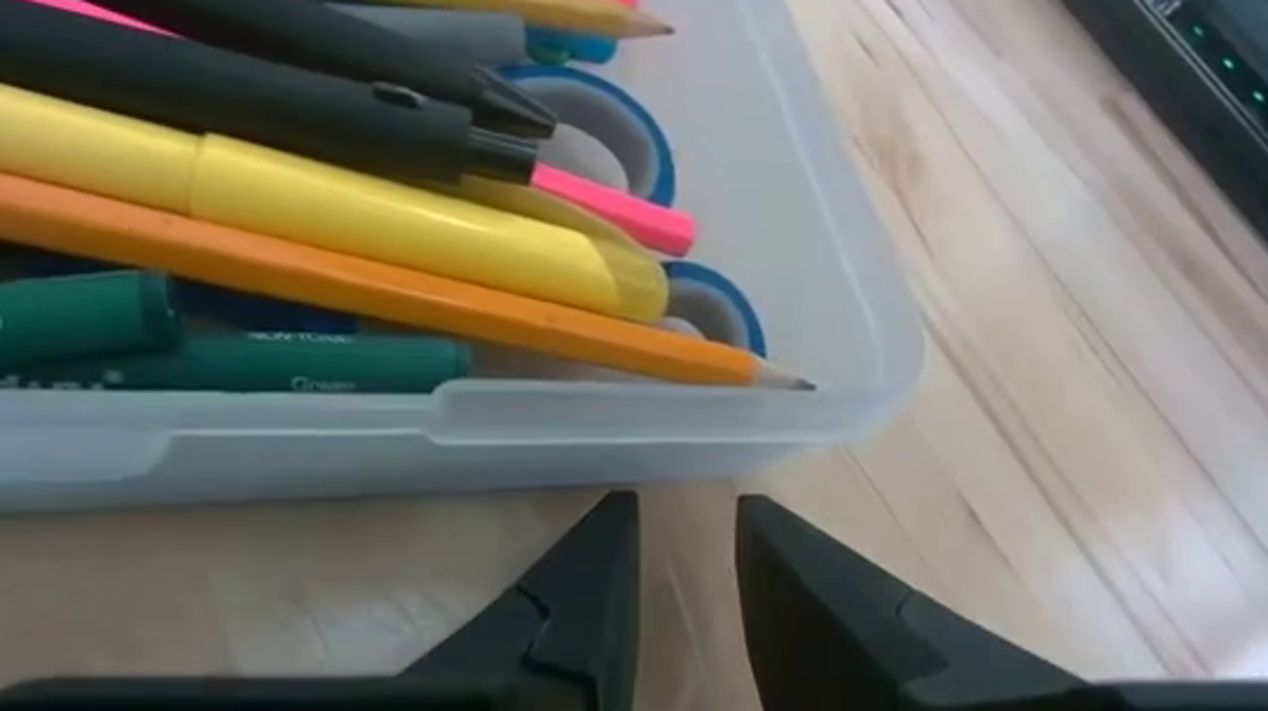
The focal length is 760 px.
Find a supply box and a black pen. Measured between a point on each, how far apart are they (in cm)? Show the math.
Supply box: at (279, 433), depth: about 7.9 cm
Black pen: at (164, 80), depth: about 9.1 cm
Difference in the image plane: about 4.6 cm
Depth difference = 9.1 - 7.9 = 1.2 cm
Distance = sqrt(difference in the image plane^2 + depth difference^2) = sqrt(4.6^2 + 1.2^2) = 4.8 cm
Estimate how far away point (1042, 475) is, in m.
0.167
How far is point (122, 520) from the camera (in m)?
0.093
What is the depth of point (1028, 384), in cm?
18.1
